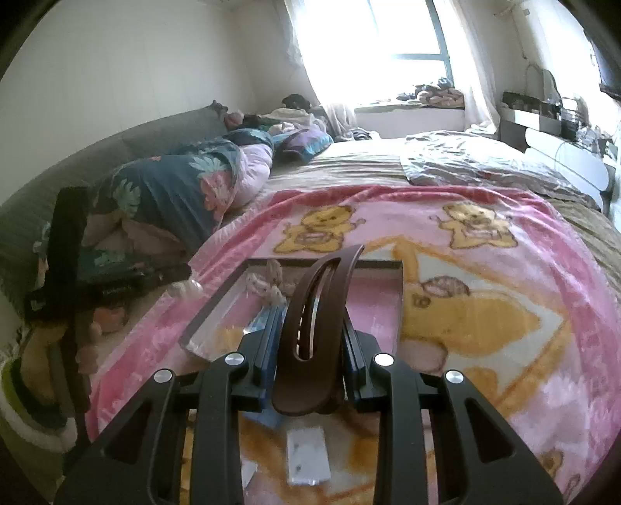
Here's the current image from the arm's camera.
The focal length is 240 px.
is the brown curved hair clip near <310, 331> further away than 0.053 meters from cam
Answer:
Yes
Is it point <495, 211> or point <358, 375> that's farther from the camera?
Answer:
Point <495, 211>
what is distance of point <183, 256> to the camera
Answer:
0.661 meters
